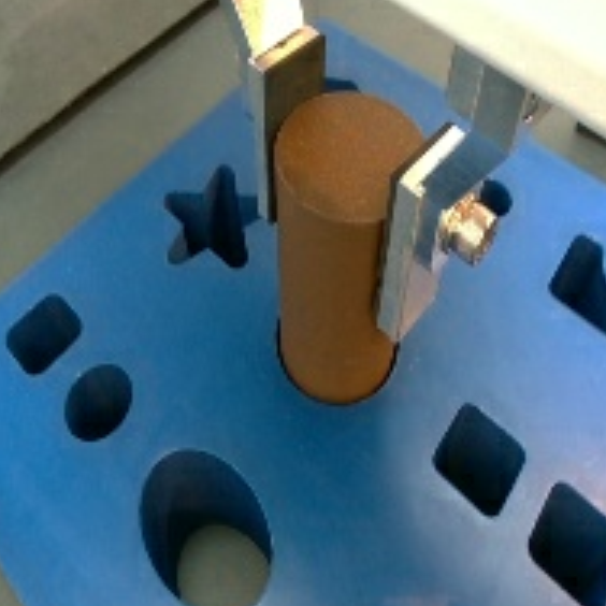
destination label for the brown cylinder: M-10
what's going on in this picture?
two metal gripper fingers are holding an upright brown cylinder at a hole in a blue board that has other shaped cutouts, including a star.
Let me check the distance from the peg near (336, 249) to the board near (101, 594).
9.9 cm
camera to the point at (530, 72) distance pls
7.4 cm
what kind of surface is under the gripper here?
it's a flat blue board with holes cut in different shapes, sitting on a greyish surface.
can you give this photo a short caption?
a gripper holds a brown cylinder at a round hole in a blue board.
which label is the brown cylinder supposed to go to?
it's supposed to go to M-10.
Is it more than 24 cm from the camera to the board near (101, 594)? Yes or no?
no
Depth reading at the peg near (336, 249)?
13.3 cm
